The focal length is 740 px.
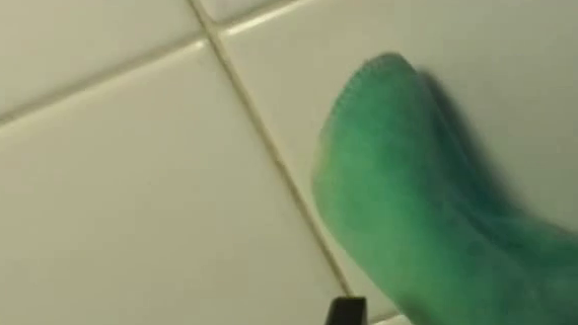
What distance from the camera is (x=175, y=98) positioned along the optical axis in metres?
0.233

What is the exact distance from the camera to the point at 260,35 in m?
0.223

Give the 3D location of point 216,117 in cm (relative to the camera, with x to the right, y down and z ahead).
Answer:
(-2.1, -1.3, 23.4)

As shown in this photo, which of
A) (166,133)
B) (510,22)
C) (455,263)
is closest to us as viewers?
(455,263)

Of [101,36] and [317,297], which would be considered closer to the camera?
[101,36]

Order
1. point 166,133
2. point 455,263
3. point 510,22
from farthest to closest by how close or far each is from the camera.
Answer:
point 166,133, point 510,22, point 455,263

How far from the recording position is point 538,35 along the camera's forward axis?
8.43 inches

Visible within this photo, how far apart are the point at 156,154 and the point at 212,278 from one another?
46 millimetres

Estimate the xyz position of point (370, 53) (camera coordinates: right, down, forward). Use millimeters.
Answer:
(24, -32, 222)

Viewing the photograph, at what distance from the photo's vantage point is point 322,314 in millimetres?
258

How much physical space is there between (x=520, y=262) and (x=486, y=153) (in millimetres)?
58

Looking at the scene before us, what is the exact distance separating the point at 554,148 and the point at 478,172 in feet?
0.086

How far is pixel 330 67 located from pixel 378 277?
0.071 m

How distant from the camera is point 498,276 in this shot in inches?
6.68

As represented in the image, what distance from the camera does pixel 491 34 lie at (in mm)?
216

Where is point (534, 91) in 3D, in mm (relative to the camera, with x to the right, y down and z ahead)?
(75, -22, 220)

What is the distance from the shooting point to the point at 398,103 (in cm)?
18.9

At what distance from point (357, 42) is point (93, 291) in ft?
0.400

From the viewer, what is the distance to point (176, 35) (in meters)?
0.226

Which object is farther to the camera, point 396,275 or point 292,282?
point 292,282

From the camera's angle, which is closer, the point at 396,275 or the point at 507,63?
the point at 396,275

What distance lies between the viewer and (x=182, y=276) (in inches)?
10.11

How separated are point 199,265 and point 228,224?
19 mm
